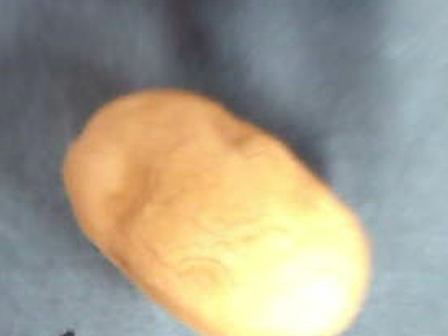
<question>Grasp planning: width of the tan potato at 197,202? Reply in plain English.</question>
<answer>The width of the tan potato at 197,202 is 59 millimetres.</answer>
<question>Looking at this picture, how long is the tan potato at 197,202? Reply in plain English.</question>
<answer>Based on the photo, the length of the tan potato at 197,202 is estimated at 97 millimetres.</answer>
